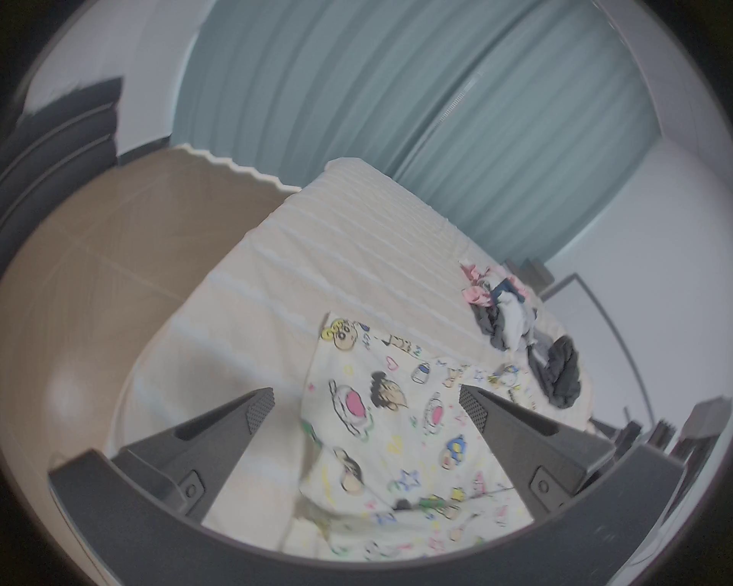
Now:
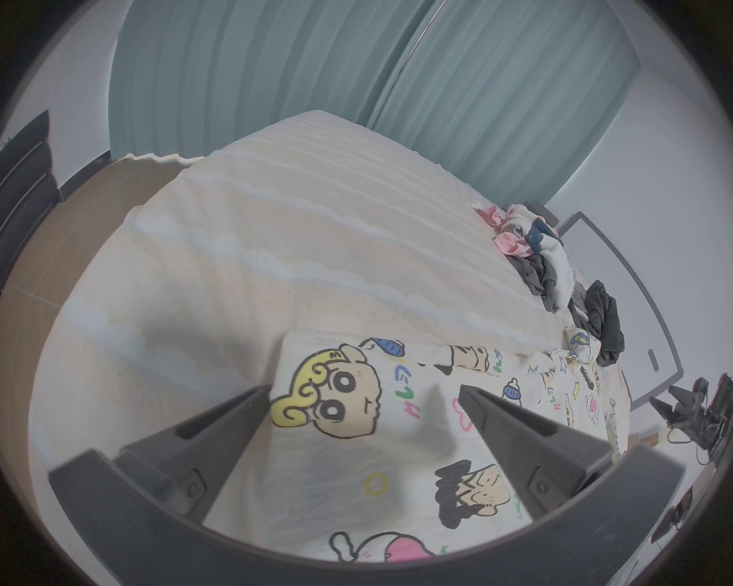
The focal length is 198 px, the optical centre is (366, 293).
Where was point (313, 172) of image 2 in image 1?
[345, 234]
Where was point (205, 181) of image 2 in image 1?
[290, 232]
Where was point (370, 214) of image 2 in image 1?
[372, 267]
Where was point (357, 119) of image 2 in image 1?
[386, 169]
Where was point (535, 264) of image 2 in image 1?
[491, 312]
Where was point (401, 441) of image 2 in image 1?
[359, 355]
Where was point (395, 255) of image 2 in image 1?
[378, 292]
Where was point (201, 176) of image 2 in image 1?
[286, 227]
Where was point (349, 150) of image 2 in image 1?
[371, 212]
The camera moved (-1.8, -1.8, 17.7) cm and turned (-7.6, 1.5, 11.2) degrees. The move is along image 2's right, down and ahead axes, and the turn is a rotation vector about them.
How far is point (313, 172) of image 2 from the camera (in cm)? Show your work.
In image 1: (345, 234)
Lens distortion: too large to triangulate
Depth: about 21.7 cm
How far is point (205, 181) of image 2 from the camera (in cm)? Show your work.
In image 1: (290, 232)
Lens distortion: too large to triangulate
Depth: about 13.6 cm
